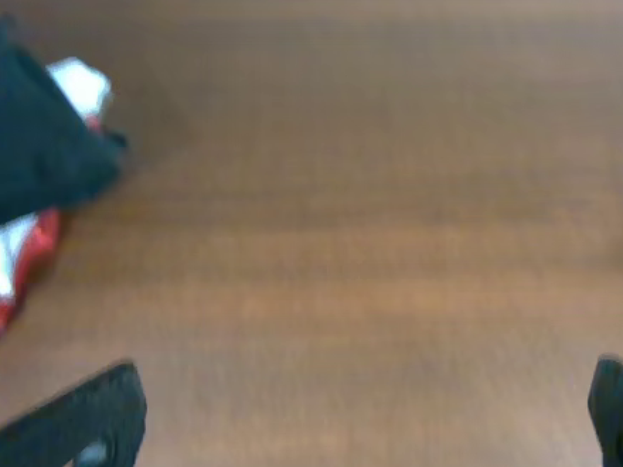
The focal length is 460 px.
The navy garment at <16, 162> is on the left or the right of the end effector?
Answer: left
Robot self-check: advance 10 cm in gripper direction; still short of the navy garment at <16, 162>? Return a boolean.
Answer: true
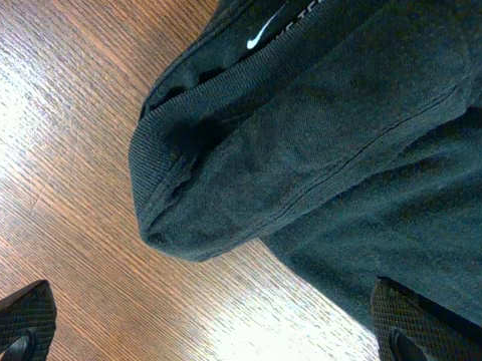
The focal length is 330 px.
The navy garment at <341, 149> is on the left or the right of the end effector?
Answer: right
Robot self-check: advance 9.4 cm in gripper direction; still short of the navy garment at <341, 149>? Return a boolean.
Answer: false
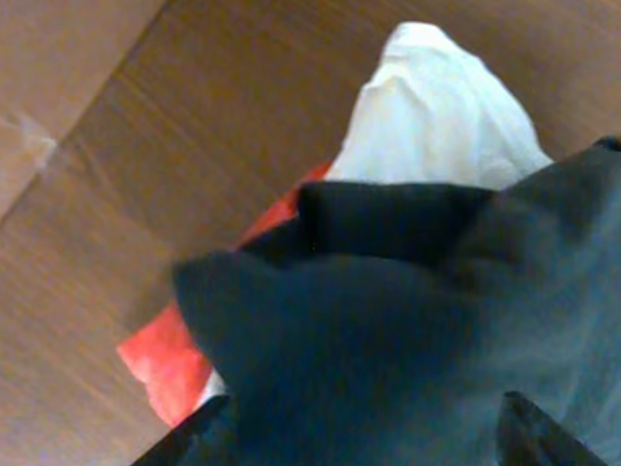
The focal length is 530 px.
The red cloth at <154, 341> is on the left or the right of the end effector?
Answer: left
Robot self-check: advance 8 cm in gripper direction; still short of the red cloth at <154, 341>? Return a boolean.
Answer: true
